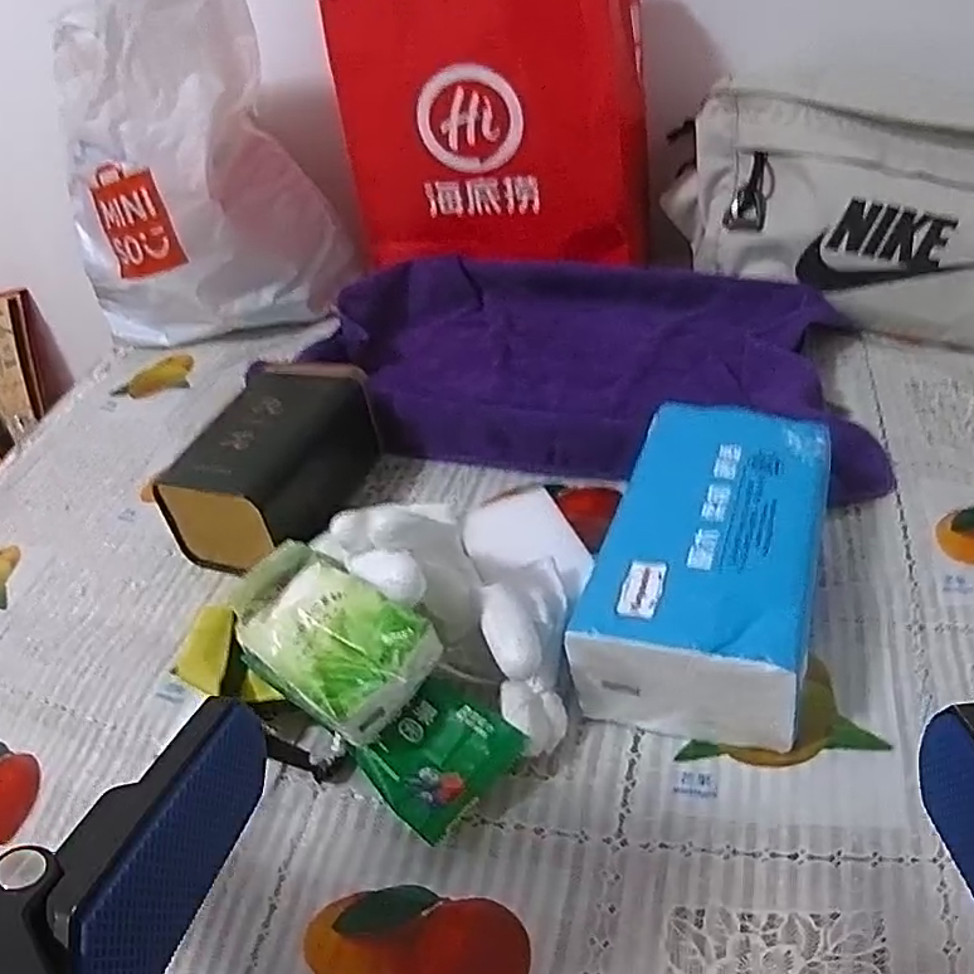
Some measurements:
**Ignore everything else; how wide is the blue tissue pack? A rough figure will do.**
86 mm

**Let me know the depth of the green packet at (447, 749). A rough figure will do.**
276 mm

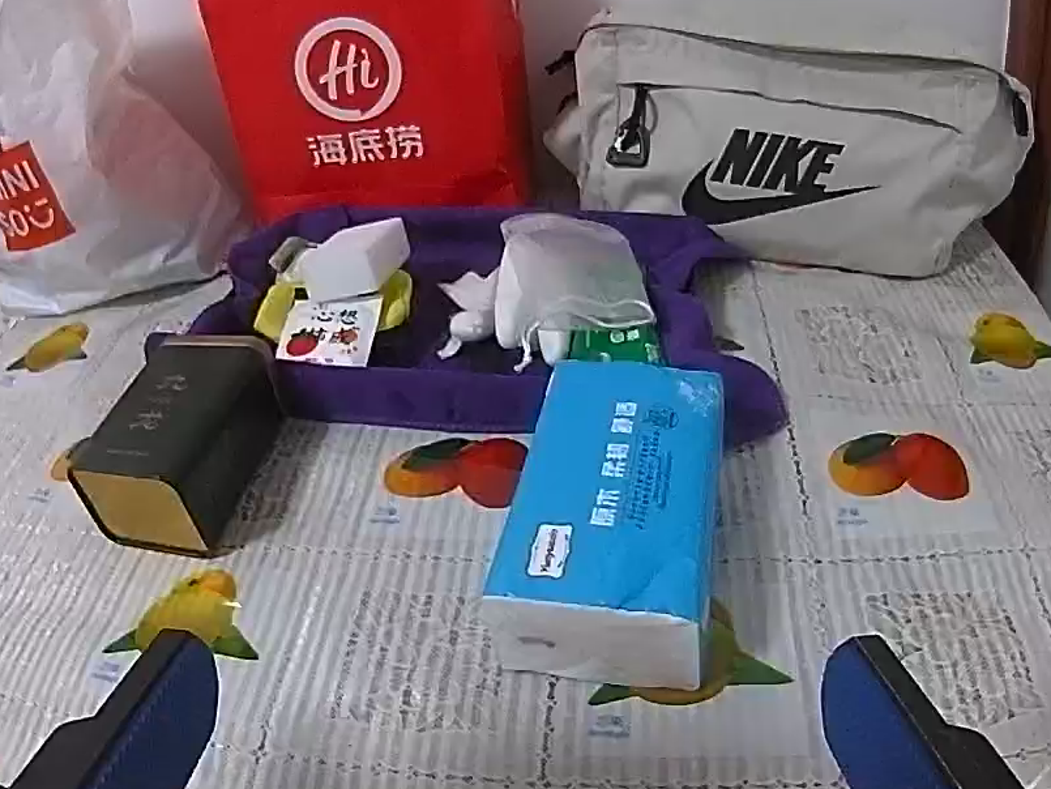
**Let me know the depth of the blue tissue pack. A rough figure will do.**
313 mm

